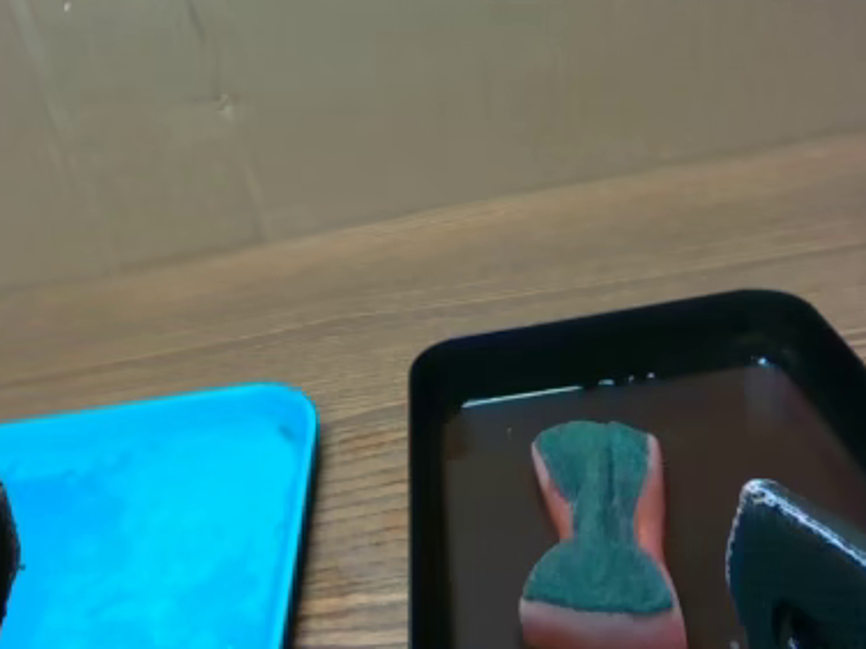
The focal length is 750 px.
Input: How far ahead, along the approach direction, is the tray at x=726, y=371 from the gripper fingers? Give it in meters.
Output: 0.235 meters.
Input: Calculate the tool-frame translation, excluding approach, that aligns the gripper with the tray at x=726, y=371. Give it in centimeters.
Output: 17.3 centimeters to the right, 13.6 centimeters down.
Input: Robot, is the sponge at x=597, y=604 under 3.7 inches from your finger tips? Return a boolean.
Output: False
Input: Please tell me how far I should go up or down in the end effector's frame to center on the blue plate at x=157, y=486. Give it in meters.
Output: 0.205 meters down.
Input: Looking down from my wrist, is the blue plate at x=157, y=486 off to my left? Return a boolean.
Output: True
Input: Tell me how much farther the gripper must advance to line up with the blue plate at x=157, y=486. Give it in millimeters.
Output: 229 millimeters.
